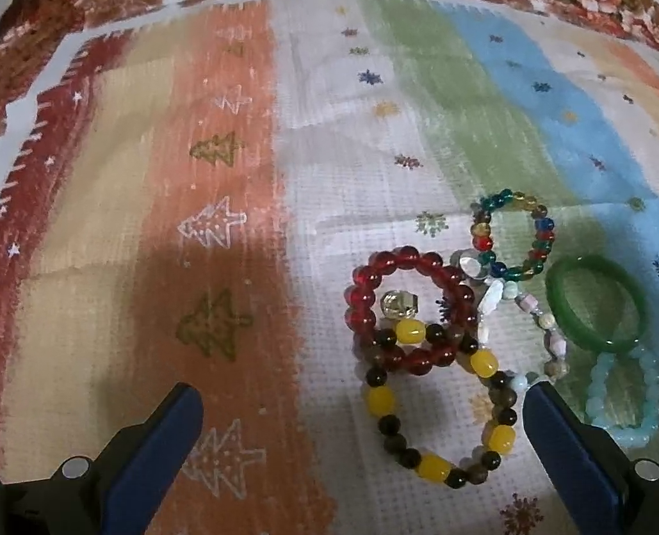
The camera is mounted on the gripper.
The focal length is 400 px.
Q: How far away does point (602, 239) sit from the point where this was shot (cm)? Format: JSON
A: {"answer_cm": 23.7}
Q: Find the real distance, not the image one, between point (408, 431) and point (269, 34). Use cm. Format: JSON
A: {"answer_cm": 40.6}
Q: I need to know which is nearer the camera, point (323, 392) or point (269, 34). Format: JSON
A: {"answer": "point (323, 392)"}
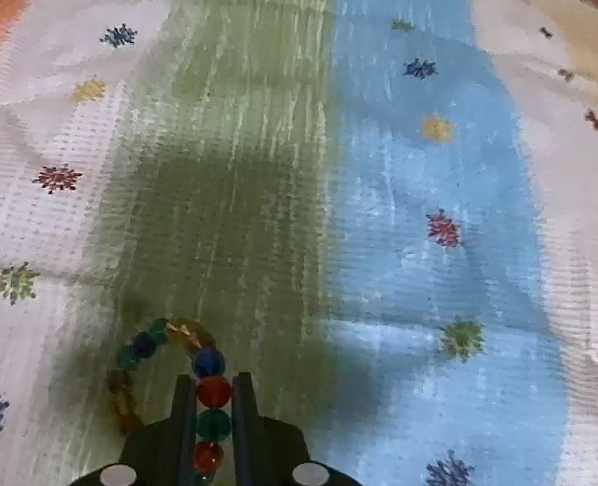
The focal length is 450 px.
Q: How far away does point (120, 396) sit from the point where this was shot (cm)? Format: JSON
A: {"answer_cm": 15.2}
Q: Find the real distance, not the image one, between point (126, 462) and point (255, 382). Use cm. Format: JSON
A: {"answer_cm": 8.9}
Q: I need to know which is nearer the camera, point (592, 279) or point (255, 382). Format: JSON
A: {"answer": "point (255, 382)"}
